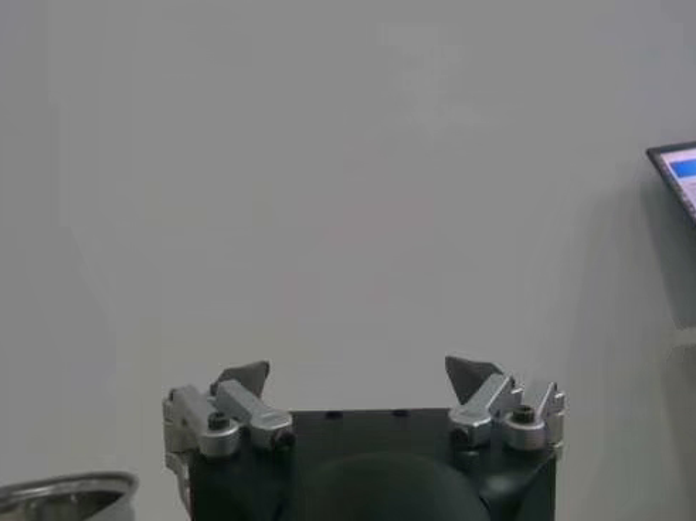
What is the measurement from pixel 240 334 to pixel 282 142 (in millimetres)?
263

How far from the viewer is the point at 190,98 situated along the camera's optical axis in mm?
643

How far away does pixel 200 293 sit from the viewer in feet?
1.968

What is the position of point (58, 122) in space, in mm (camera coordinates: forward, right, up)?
(631, -394, 188)

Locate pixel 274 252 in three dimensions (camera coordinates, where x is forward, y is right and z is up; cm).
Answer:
(61.1, -9.7, 1.0)

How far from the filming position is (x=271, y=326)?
597mm

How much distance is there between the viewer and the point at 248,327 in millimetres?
596

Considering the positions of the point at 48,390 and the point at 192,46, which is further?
the point at 192,46

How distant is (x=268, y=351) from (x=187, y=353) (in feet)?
0.335

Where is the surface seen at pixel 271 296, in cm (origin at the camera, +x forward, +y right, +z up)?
(60.3, -9.9, -4.7)

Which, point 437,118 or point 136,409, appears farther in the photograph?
point 437,118

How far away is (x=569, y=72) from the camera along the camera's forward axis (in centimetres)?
66.1

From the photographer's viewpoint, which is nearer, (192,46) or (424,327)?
(424,327)

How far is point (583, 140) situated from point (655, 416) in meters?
0.368

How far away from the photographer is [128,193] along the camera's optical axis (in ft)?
2.023

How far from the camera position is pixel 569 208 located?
0.623 meters

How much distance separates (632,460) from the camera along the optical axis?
0.553 m

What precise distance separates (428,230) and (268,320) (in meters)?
0.239

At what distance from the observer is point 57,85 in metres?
0.641

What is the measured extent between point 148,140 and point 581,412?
0.660m

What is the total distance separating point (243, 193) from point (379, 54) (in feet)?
0.898
